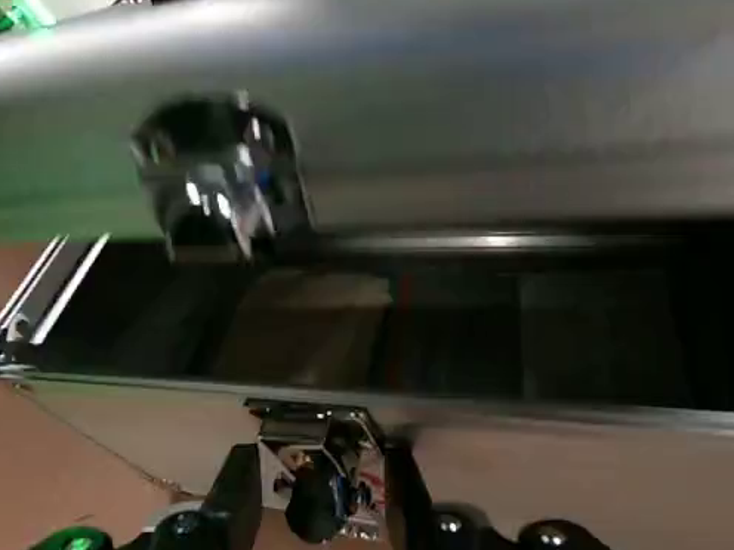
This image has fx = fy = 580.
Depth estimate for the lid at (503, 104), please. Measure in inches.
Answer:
Around 4.0 in.
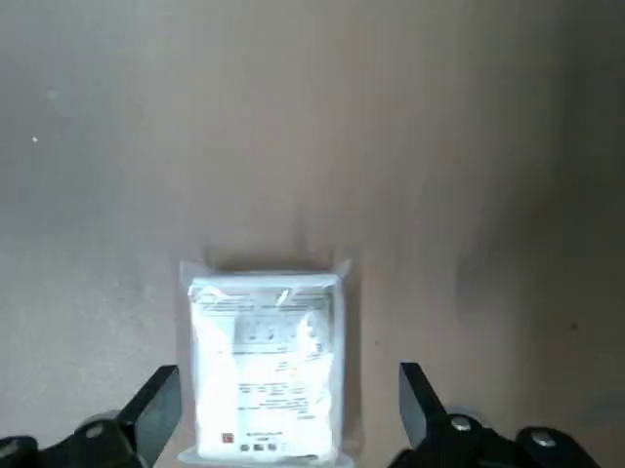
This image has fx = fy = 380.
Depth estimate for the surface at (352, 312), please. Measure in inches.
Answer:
Around 7.9 in.
